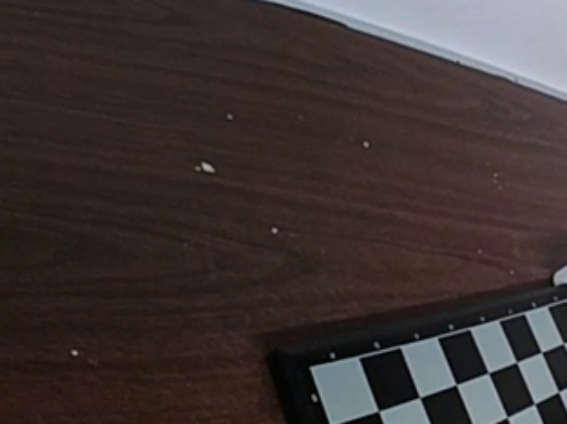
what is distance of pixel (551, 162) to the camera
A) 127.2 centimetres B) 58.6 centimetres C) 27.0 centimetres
B)
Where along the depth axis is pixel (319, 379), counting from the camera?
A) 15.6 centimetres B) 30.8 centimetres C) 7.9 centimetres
B)
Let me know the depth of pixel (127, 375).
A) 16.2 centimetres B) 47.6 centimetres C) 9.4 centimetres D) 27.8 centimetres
D)
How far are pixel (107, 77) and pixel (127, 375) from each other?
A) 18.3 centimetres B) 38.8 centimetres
A)
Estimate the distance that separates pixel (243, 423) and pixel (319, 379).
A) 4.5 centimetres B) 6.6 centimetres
A)
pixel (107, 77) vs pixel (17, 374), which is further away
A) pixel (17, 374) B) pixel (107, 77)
B)
